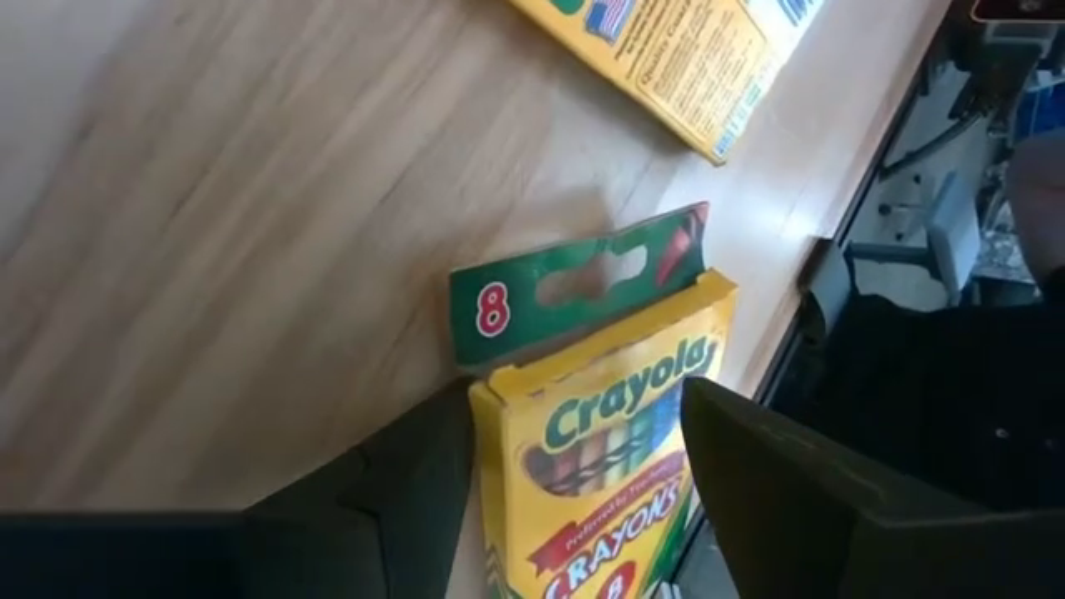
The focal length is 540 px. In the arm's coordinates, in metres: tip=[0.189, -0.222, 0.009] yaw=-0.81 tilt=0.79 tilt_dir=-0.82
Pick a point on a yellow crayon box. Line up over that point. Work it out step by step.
Yellow crayon box: pixel (586, 476)
Where the gripper would land: (585, 398)
Error right in the image ≈ -0.003 m
Error up in the image ≈ -0.015 m
Image right, in the arm's axes = (cos(yaw), sin(yaw)) = (cos(-0.81), sin(-0.81)) = (0.689, -0.724)
Image up, in the arm's axes = (-sin(yaw), cos(yaw)) = (0.724, 0.689)
Move = error right × image right + error up × image up = -0.003 × (0.689, -0.724) + (-0.015) × (0.724, 0.689) = (-0.013, -0.008) m
New position = tip + move = (0.189, -0.222) + (-0.013, -0.008) = (0.176, -0.230) m
Length of the move = √((-0.013)² + (-0.008)²) = 0.015 m
Lined up to begin with (within 0.02 m)? 0.015 < 0.02, so yes
